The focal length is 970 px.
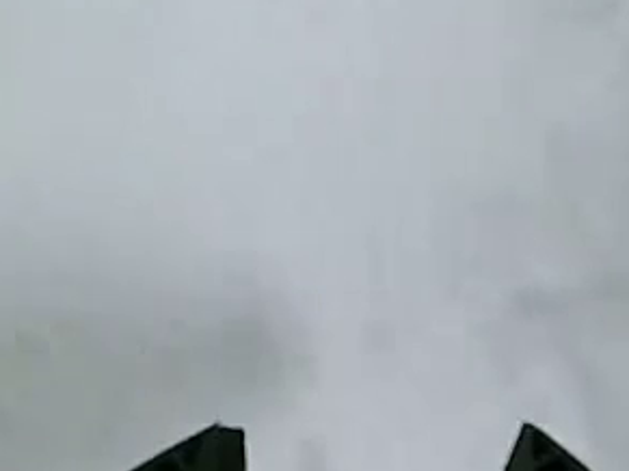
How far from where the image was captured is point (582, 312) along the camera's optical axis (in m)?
0.170

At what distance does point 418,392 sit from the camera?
169 mm

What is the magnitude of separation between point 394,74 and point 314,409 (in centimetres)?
6.1

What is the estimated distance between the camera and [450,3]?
17.9cm

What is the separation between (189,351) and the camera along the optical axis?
0.565 feet

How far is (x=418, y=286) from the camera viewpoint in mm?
172

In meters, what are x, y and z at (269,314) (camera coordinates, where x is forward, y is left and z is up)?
(0.172, 0.008, -0.014)

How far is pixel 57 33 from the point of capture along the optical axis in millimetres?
182

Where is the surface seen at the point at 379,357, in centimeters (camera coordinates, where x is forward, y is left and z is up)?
(17.1, -1.1, -2.1)

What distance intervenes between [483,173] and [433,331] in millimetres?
29

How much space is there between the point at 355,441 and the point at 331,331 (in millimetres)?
20

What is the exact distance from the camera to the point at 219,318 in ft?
0.567

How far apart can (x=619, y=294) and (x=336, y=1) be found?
0.237 feet

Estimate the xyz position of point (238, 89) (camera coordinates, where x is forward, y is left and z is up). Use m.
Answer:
(0.179, 0.014, 0.026)

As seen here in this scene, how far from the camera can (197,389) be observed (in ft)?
0.562

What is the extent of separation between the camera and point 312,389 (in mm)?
170

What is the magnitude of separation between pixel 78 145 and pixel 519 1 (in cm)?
8.3
